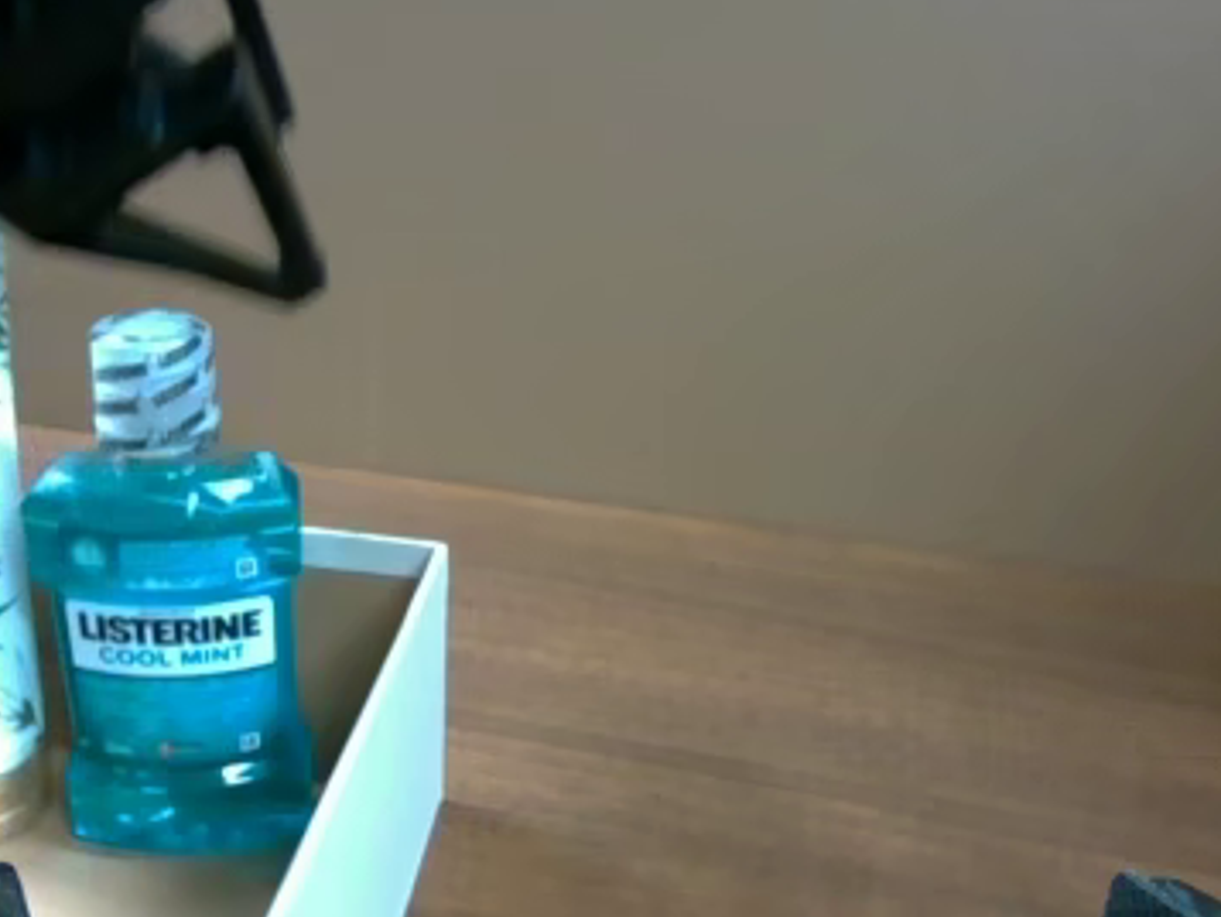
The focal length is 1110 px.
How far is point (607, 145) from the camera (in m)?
0.56
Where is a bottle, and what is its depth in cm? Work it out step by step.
Location: (162, 514)
Opposite edges: (49, 588), (295, 576)
Size in pixels = √((295 - 49)² + (588 - 576)²) = 246 px
Actual size ≈ 6.9 cm
Depth = focal length × actual size / size in pixels = 1110 × 6.9 / 246 = 31.1 cm
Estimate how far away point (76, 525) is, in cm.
30.6
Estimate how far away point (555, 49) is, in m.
0.55
